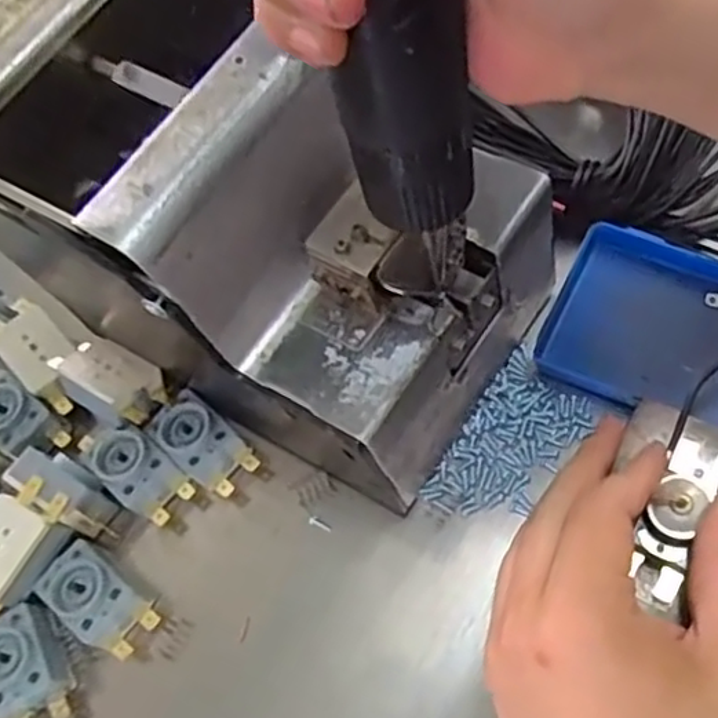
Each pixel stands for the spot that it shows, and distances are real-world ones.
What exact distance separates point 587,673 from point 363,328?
13.2cm

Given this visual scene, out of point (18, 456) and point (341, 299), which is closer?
point (341, 299)

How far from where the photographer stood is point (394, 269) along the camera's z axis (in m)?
0.26

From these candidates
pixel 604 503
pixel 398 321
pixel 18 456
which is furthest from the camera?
pixel 18 456

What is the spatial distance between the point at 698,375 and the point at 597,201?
0.297 ft

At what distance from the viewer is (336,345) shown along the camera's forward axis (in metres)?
0.27

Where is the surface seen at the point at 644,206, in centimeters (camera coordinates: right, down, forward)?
(12.8, -6.8, 33.8)

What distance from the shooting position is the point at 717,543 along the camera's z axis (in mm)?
233

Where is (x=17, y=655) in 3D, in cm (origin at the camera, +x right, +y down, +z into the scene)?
(-13.0, 11.6, 31.3)

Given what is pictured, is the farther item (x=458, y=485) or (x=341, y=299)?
(x=458, y=485)

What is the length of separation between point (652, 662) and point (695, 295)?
174 millimetres

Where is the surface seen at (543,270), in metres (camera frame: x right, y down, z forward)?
(0.076, -0.035, 0.313)

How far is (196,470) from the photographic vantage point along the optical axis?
33.5 centimetres

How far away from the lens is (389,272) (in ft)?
0.86

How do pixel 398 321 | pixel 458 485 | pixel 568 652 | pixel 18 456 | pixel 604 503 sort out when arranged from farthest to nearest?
pixel 18 456 → pixel 458 485 → pixel 398 321 → pixel 604 503 → pixel 568 652

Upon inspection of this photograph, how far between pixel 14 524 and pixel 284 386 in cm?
13.9

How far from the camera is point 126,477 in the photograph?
0.34 meters

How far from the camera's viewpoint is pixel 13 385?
0.38 metres

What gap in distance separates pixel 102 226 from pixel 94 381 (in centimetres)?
14.0

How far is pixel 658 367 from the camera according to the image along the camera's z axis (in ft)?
1.03

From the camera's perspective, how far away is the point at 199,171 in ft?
0.76

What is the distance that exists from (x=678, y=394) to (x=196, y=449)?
20.3 centimetres
